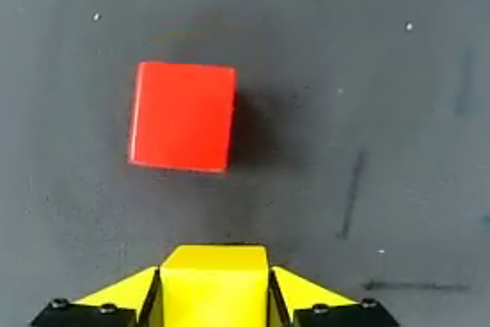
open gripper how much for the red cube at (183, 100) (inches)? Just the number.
1.1
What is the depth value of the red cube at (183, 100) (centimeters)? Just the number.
11.0
